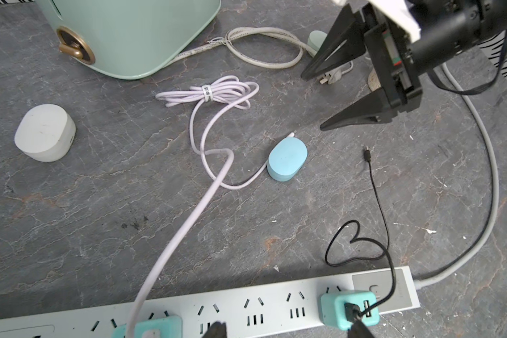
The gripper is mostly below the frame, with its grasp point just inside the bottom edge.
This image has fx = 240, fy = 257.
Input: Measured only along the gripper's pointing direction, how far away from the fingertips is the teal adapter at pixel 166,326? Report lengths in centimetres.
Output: Approximately 5.5 centimetres.
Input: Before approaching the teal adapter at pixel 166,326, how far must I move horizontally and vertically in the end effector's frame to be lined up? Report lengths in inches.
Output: It's 3.5 inches left and 3.0 inches down in the gripper's frame.
